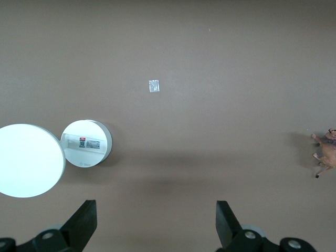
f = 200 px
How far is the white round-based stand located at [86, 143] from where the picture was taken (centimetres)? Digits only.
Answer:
50
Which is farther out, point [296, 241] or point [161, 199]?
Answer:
point [161, 199]
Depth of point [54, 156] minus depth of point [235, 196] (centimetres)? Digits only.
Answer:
-21
